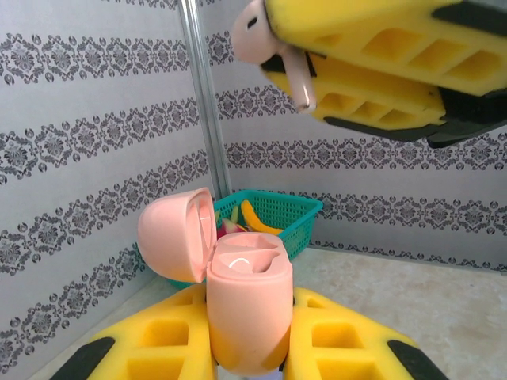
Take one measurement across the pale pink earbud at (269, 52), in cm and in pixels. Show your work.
Real span ≈ 3.2 cm
Opposite edges: (239, 15), (314, 108)
Apparent span = √((314 − 239)² + (108 − 15)²) = 119 px
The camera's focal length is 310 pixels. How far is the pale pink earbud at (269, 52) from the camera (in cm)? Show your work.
Distance from the camera = focal length × real span / apparent span = 310 × 3.2 / 119 = 8.3 cm
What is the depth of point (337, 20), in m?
0.069
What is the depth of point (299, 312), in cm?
7.7
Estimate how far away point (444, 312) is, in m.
0.490
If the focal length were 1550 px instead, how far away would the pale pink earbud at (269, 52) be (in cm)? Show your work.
Distance from the camera = focal length × real span / apparent span = 1550 × 3.2 / 119 = 41.7 cm
